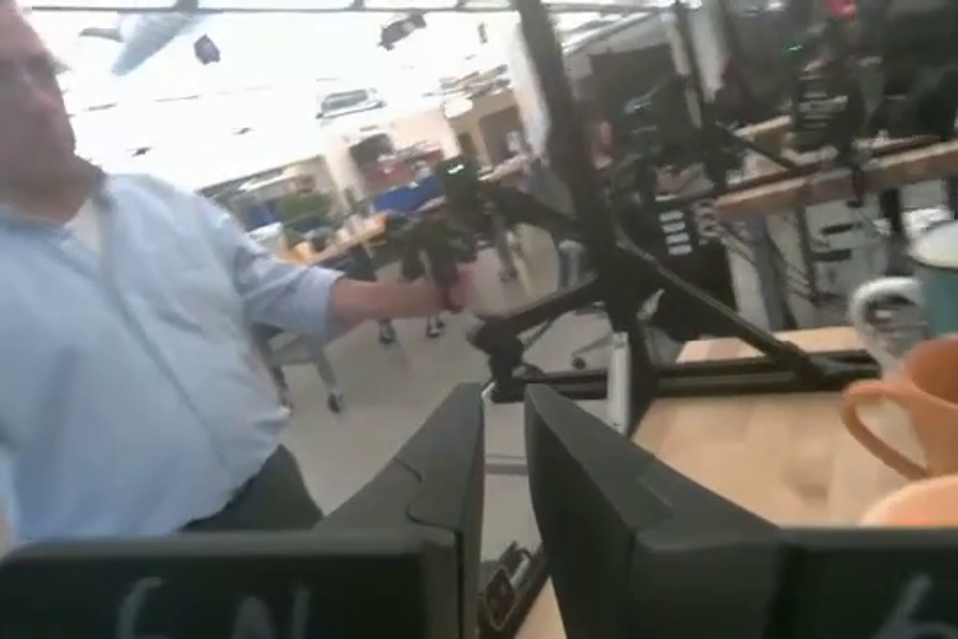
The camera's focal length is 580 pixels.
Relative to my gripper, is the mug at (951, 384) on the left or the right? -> right
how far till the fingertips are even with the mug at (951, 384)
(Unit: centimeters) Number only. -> 15.9
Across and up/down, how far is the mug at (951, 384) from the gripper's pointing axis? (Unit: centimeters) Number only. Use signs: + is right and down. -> 23.2, 7.2
